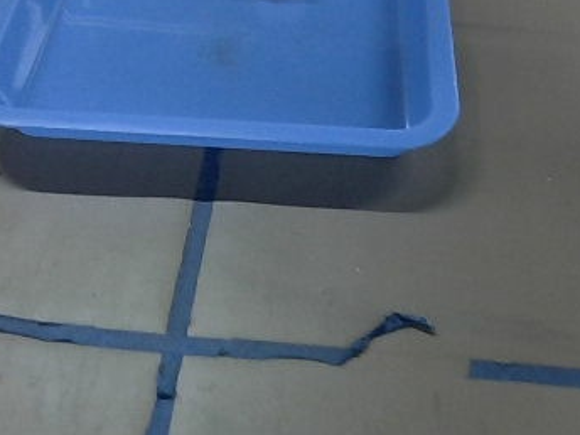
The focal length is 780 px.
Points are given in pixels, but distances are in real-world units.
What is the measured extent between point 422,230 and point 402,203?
0.066 ft

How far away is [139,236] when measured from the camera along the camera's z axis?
393mm

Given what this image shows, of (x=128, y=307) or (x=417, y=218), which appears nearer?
(x=128, y=307)

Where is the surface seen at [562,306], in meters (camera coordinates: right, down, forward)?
(0.132, 0.043, 0.374)

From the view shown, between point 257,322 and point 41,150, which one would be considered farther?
point 41,150

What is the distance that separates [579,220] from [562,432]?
12.6 centimetres

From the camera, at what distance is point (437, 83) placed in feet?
1.401

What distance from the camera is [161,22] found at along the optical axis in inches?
19.79

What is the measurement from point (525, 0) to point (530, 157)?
0.488 ft

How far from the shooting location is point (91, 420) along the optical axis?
0.330m

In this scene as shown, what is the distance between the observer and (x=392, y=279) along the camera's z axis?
38.1 cm

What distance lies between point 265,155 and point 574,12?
9.74 inches

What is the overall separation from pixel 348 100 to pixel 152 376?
0.205 m

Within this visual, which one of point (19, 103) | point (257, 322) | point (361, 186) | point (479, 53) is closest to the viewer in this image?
point (257, 322)

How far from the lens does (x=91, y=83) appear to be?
46.3 cm

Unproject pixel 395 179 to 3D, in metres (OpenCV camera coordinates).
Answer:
(0.057, -0.020, 0.423)

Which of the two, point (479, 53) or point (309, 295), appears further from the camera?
point (479, 53)

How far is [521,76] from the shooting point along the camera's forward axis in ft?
1.585

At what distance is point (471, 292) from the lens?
1.239 ft

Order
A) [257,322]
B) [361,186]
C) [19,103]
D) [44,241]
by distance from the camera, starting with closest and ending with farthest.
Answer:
1. [257,322]
2. [44,241]
3. [361,186]
4. [19,103]

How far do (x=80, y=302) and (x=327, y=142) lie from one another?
14.3 cm

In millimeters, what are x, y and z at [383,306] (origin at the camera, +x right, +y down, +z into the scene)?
(45, 42, 371)

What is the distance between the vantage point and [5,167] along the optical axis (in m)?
0.420
